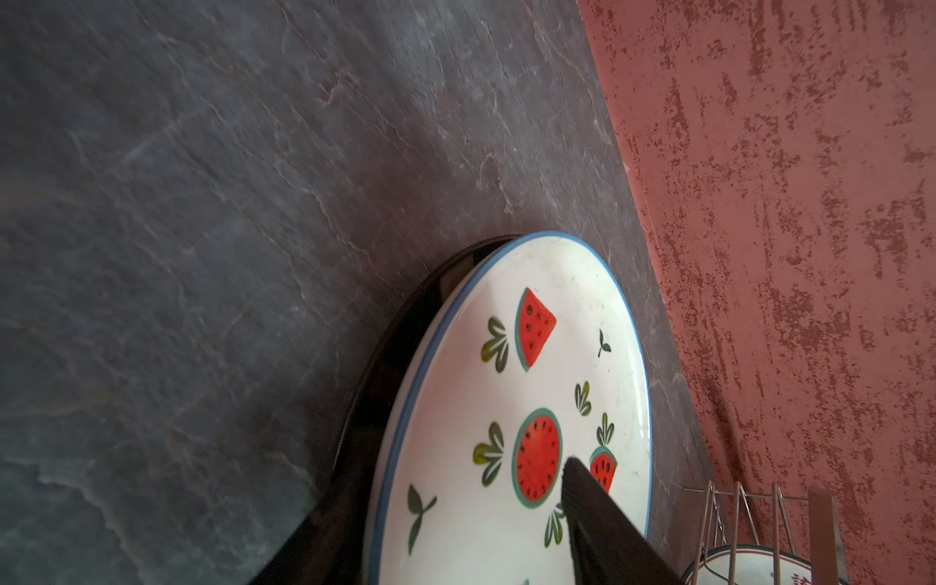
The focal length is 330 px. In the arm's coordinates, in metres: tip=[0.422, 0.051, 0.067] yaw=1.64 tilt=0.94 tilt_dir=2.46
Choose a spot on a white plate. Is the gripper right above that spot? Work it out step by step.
White plate: at (459, 520)
Spot straight below the gripper: (422, 459)
Gap right in the image ≈ 0.020 m
Gap up in the image ≈ -0.025 m
Image right, in the arm's axes = (cos(yaw), sin(yaw)) = (cos(1.64), sin(1.64)) = (-0.069, 0.998)
Image up, in the arm's axes = (-sin(yaw), cos(yaw)) = (-0.998, -0.069)
Move = gap right × image right + gap up × image up = 0.020 × (-0.069, 0.998) + (-0.025) × (-0.998, -0.069) = (0.024, 0.022) m
Target = tip + move = (0.422, 0.051) + (0.024, 0.022) = (0.446, 0.073) m
Distance to move = √(0.024² + 0.022²) = 0.033 m
Lined up (within 0.02 m)? 0.033 ≥ 0.02, so no
